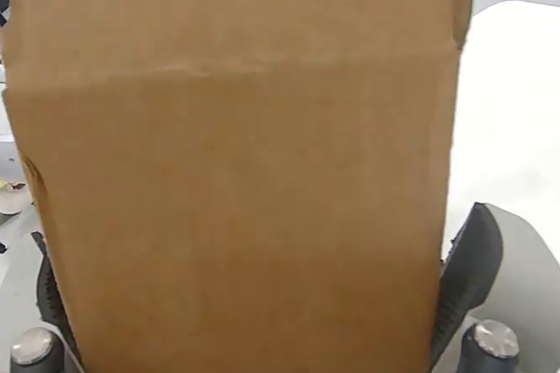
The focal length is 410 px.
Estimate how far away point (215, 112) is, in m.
0.074
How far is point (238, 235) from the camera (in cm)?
8.1
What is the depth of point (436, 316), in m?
0.091
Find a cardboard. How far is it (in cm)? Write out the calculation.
Location: (232, 51)
Edge pixels: (6, 91), (452, 113)
Apparent size = sqrt((452 - 6)^2 + (113 - 91)^2) = 447 px
Actual size: about 8.0 cm
Depth = focal length * actual size / apparent size = 410 * 8.0 / 447 = 7.3 cm
